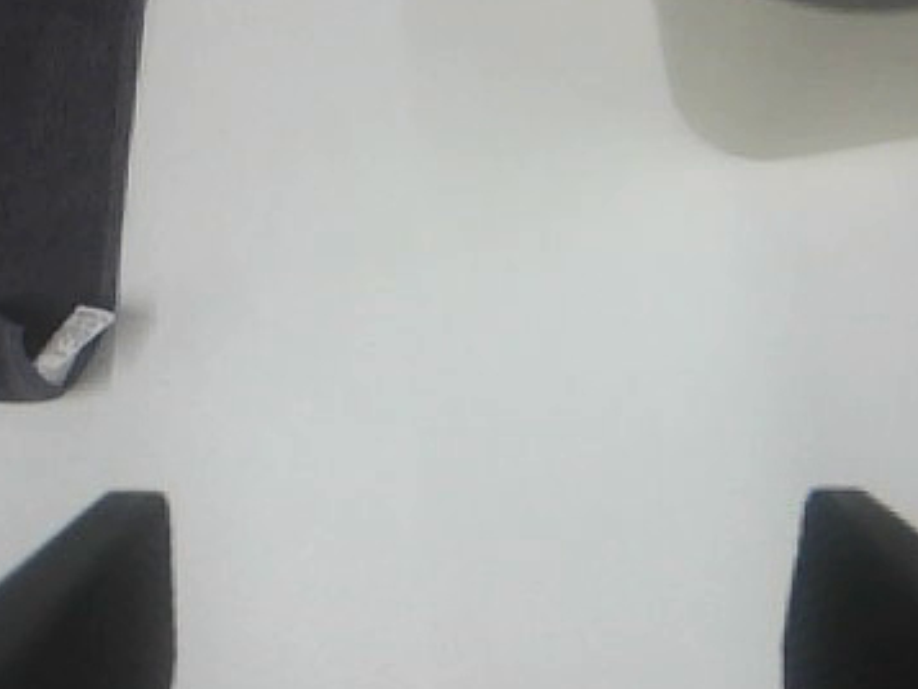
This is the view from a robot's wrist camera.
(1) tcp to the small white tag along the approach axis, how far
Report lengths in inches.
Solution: 11.8 inches.
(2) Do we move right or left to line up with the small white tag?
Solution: Left.
